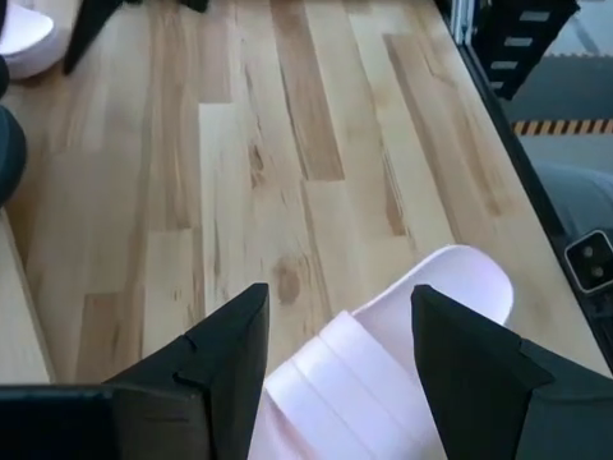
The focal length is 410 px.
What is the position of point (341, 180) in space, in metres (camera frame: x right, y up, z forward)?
(0.034, 0.047, 0.398)

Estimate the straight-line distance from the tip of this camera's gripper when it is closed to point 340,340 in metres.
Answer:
0.158

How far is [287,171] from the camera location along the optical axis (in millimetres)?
395

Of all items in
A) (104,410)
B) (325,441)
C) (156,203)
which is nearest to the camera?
(104,410)

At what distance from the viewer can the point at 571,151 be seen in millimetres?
1787

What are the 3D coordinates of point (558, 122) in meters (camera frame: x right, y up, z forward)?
(1.101, 0.472, 1.790)

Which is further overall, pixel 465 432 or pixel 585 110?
pixel 585 110

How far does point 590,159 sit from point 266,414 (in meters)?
2.000

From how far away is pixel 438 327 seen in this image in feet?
0.275

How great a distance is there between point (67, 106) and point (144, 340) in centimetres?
25.1

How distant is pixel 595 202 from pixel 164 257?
0.409 metres

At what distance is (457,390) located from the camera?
77 mm

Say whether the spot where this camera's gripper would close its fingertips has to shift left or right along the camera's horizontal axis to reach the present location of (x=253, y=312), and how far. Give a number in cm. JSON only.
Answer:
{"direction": "left", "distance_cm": 2.2}

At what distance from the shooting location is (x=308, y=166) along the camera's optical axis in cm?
40.1

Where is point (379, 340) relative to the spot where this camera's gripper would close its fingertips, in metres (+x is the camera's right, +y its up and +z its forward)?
(0.042, -0.060, 0.189)

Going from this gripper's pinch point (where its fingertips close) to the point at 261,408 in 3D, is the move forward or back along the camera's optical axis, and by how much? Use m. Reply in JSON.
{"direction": "forward", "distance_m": 0.159}

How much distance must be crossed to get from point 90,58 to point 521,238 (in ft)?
1.564

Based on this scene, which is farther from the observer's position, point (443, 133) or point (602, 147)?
point (602, 147)

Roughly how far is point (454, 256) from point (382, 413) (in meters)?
0.144

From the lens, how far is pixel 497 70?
71.0cm

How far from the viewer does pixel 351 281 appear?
0.346 meters

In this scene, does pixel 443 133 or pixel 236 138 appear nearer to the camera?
pixel 236 138

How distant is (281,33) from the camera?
49.9cm

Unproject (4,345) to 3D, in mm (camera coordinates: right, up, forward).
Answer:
(-181, -69, 245)

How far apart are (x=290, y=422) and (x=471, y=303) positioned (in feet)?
0.556

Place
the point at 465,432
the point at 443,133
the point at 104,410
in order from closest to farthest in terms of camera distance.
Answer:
1. the point at 104,410
2. the point at 465,432
3. the point at 443,133

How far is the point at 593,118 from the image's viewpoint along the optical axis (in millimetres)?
1826
